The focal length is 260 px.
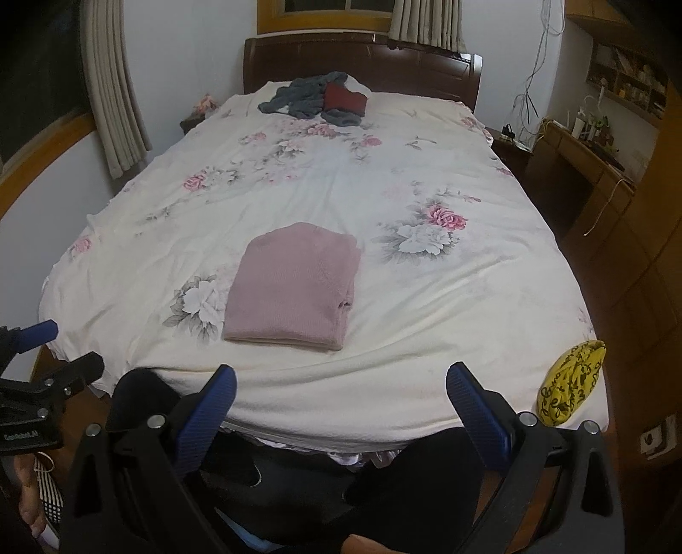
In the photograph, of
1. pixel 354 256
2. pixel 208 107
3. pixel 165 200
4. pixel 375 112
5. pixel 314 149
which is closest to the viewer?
pixel 354 256

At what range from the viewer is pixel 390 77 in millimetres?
1436

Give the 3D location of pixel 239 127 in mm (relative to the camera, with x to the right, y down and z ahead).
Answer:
(-540, -856, 1108)

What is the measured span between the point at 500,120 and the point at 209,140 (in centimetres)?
221.7

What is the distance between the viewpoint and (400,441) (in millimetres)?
359

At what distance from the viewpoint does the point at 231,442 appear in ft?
1.860

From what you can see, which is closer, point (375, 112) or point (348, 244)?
point (348, 244)

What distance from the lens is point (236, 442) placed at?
59.1 cm

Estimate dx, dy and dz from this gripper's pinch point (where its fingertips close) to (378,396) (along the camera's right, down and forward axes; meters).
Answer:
(0.059, 0.137, 0.263)

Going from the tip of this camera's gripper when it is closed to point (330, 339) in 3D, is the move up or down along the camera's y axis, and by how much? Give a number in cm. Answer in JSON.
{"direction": "down", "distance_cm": 4.9}

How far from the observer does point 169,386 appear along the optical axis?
40.0 cm

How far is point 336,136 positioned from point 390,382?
1073mm

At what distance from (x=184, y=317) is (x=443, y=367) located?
506 mm

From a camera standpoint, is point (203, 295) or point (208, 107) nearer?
point (203, 295)

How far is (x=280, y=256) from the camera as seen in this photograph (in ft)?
1.651

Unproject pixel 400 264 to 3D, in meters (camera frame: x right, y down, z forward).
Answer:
(0.128, -0.053, 0.562)

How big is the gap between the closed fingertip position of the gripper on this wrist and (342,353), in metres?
0.314

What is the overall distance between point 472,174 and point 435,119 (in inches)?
27.50

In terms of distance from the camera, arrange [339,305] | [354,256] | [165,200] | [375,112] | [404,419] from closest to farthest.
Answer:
[404,419] → [339,305] → [354,256] → [165,200] → [375,112]

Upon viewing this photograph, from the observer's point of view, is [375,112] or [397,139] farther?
[375,112]

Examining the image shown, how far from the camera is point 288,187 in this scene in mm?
777

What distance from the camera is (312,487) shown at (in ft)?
2.125

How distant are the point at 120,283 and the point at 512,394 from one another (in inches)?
36.02

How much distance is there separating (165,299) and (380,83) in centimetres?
197.2

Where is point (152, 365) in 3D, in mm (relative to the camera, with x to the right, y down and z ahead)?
(-368, 148, 394)

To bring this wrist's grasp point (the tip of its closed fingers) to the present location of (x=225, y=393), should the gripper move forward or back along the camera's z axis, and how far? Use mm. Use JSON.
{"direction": "back", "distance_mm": 33}

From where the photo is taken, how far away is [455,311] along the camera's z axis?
1.580 feet
